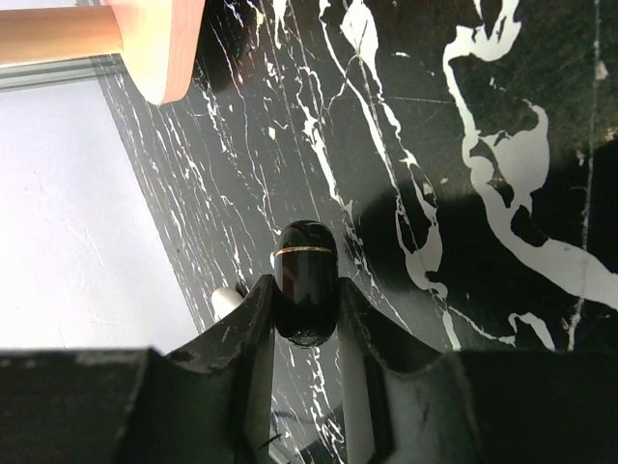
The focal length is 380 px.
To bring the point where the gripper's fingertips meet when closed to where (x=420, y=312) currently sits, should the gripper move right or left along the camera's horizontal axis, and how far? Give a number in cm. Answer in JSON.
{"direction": "right", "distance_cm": 4.0}

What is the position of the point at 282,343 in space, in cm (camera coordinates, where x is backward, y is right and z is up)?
(-28.9, -2.3, -8.2)

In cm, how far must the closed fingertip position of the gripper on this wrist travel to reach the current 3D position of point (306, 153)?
5.7

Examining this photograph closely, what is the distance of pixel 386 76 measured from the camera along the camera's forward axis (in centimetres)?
11.1

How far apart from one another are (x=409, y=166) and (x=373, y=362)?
67mm

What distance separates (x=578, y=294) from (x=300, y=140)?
11.7 cm

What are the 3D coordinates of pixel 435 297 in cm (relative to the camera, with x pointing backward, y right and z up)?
(-12.6, 4.1, -2.0)

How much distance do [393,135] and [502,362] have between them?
0.094m

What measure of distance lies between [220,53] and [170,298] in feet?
2.074

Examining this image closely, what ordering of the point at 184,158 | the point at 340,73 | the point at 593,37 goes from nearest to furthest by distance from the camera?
the point at 593,37 → the point at 340,73 → the point at 184,158

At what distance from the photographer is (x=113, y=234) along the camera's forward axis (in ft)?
2.381

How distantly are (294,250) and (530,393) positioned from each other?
0.322ft

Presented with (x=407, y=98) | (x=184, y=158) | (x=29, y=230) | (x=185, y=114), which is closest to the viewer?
(x=407, y=98)

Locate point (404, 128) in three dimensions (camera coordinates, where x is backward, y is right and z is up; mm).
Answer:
(-112, 27, 32)

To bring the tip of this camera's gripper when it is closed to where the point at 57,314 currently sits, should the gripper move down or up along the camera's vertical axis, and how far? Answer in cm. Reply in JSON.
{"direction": "down", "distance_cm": 12.1}

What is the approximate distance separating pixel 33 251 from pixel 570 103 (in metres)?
0.813

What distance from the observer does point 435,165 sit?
0.351 ft

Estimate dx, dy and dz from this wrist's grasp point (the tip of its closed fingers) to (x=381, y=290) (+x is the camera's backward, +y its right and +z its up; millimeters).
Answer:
(-2, 29, -2)

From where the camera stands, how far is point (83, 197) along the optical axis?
71.5 cm

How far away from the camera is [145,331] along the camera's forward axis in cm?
72.3

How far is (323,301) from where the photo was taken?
12.6 centimetres

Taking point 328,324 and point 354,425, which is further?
point 328,324

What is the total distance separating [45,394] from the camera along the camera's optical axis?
0.105 feet

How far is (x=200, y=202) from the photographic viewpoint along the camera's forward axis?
14.11 inches

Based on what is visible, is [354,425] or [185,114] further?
[185,114]

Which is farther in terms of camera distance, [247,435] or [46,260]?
[46,260]

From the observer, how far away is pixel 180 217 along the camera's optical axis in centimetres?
47.4
